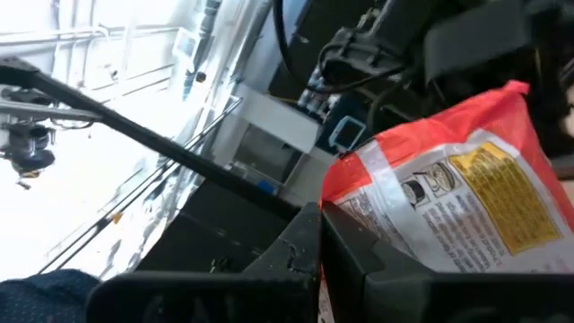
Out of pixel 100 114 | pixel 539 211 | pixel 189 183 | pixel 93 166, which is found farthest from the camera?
pixel 189 183

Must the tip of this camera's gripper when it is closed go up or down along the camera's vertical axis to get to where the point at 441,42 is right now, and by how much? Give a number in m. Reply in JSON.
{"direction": "up", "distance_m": 0.083}

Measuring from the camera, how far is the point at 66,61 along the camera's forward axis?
8.259 feet

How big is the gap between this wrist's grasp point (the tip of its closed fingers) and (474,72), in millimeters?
109

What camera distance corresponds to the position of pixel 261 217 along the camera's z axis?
10.814 feet

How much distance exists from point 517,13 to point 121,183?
432.8 cm

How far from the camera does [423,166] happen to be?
0.319 feet

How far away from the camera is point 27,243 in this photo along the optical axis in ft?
8.966

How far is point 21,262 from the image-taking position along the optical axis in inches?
106.85

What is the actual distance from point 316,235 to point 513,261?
0.231 feet

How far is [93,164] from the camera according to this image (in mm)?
3211

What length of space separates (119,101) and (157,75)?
2.230 feet

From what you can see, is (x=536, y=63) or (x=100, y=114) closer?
(x=536, y=63)

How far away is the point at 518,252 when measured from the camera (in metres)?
0.094

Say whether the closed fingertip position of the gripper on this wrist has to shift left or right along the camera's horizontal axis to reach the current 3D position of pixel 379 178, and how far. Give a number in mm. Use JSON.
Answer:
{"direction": "right", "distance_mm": 21}

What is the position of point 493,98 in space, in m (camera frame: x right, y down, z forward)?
(0.069, -0.022, 0.096)

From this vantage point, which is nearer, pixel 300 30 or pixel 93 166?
pixel 93 166

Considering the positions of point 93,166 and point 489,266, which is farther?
point 93,166

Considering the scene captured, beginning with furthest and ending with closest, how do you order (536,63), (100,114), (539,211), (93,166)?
(93,166), (100,114), (536,63), (539,211)

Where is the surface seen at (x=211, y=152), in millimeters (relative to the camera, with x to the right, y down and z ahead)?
(-1362, -202, 5151)

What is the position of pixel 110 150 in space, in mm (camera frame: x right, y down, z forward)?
(-2083, -155, 3390)

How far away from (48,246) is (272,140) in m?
3.215

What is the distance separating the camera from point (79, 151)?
2941 mm

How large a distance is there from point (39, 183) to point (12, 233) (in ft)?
1.566

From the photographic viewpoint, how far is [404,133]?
101mm

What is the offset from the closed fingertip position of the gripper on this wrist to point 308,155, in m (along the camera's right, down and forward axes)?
(0.319, -0.147, 4.692)

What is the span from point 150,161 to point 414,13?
443.5 centimetres
